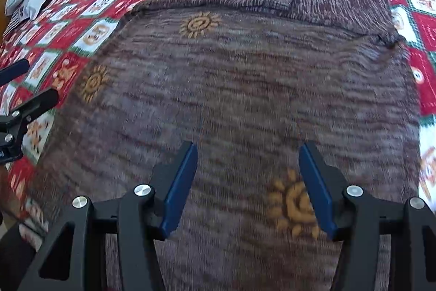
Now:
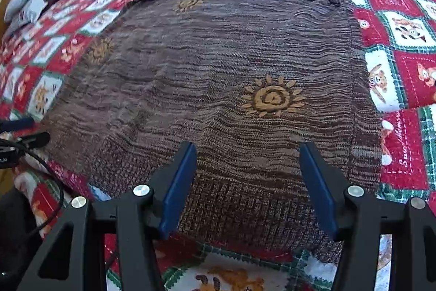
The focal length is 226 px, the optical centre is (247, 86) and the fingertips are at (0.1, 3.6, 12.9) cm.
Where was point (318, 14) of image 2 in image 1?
[367, 60]
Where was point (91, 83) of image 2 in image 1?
[84, 132]
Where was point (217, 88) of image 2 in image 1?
[239, 181]
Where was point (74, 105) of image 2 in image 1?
[68, 159]
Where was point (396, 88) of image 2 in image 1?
out of view
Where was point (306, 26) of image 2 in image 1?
[354, 83]
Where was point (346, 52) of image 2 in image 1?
[401, 132]
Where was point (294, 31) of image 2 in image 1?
[339, 91]
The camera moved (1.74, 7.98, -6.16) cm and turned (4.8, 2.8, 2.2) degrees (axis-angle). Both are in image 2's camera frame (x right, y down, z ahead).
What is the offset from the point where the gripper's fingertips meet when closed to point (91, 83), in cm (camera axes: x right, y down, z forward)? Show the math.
Match in image 1: (84, 132)
Lens distortion: too large to triangulate
Depth ~ 24.6 cm
Right of the camera ~ -20.6 cm
Down from the camera ~ -0.5 cm
From the fingertips = (right, down, depth) - fingertips = (-20.6, -0.5, 24.6) - (0.1, 3.6, 12.9) = (-20.7, -4.1, 11.7) cm
Between the fingers? no
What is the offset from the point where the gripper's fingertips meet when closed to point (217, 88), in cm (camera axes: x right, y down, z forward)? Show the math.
Match in image 1: (239, 181)
Lens distortion: small
Without the rotation = (239, 181) rotated by (-4.8, -2.8, -2.2) degrees = (232, 205)
Disparity in y = 205 - 88 = 117 px
Pixels from centre = 205 - 86 = 119 px
Depth = (focal length * move down - pixels from centre * move ahead) / disparity = (226 * 7.98 - 119 * (-6.16)) / 117 = (1803.48 - (-733.04)) / 117 = 2536.52 / 117 = 21.7 cm
Right of the camera = (x - centre x) * depth / focal length = (217 - 247) * 21.7 / 226 = -2.9 cm
Down from the camera = (y - centre y) * depth / focal length = (88 - 86) * 21.7 / 226 = 0.2 cm
From the fingertips = (right, down, depth) - fingertips = (-2.9, 0.2, 21.7) - (0.1, 3.6, 12.9) = (-3.0, -3.4, 8.8) cm
Between the fingers? no
